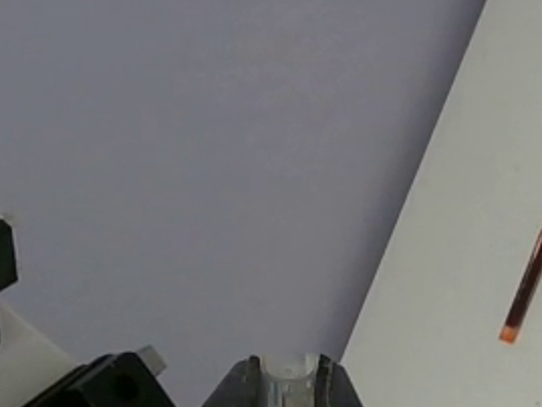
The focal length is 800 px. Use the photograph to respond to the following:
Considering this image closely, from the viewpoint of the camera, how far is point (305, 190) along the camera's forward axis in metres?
0.781

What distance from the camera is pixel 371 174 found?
0.801 meters

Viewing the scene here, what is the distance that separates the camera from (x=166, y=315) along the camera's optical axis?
2.469 feet

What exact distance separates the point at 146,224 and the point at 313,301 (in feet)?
0.610

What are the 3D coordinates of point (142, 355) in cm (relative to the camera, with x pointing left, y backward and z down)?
(3.9, -23.8, 4.6)

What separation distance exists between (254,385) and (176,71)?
62.2 centimetres

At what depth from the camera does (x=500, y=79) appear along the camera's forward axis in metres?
0.712

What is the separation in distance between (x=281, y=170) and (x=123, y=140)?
15.0 centimetres

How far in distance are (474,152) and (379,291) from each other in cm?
16.6

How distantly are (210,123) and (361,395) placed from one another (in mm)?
290

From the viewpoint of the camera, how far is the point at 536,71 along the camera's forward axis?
667 millimetres

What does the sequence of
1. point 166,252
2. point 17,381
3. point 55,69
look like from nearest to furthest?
1. point 17,381
2. point 55,69
3. point 166,252

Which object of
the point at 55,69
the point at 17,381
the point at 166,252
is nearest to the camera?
the point at 17,381

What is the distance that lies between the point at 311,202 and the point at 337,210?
0.030 metres

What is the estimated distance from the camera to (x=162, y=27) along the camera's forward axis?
2.367 feet

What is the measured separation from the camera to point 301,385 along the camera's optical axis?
0.463ft

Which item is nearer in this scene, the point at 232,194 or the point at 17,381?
the point at 17,381

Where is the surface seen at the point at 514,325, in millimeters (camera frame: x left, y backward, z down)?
(-180, -569, 90)

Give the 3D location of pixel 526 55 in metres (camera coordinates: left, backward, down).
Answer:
(-0.222, -0.689, -0.128)

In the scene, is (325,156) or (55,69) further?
(325,156)

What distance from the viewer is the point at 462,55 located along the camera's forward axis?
2.668ft

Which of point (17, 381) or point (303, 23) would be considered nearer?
point (17, 381)

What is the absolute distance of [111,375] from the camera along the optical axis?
0.223 m
